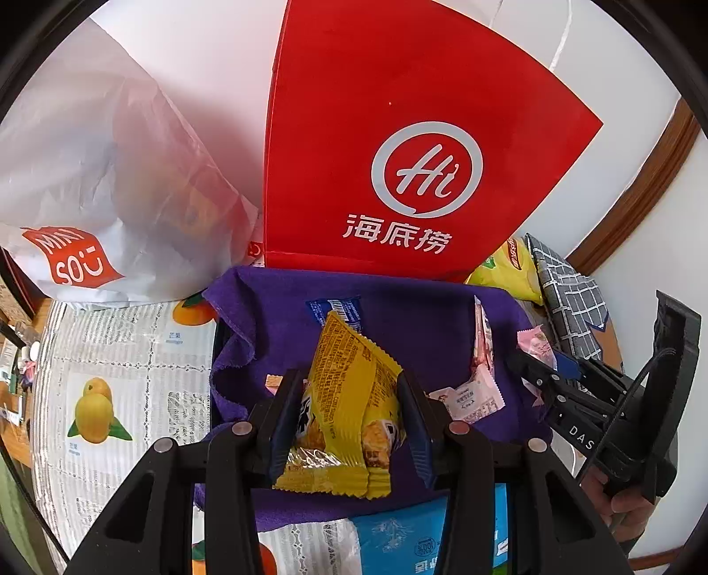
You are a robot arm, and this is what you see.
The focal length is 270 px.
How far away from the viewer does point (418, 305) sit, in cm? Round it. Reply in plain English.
Point (418, 305) has a depth from the camera of 30 cm.
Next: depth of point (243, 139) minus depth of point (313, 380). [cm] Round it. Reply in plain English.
Subtracting the depth of point (313, 380) from that of point (243, 139) gives 12 cm.
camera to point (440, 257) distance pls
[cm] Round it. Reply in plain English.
The distance between the lens and point (440, 257) is 25 cm.
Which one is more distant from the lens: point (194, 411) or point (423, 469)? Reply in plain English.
From the camera's viewpoint, the farther of point (194, 411) and point (423, 469) is point (194, 411).
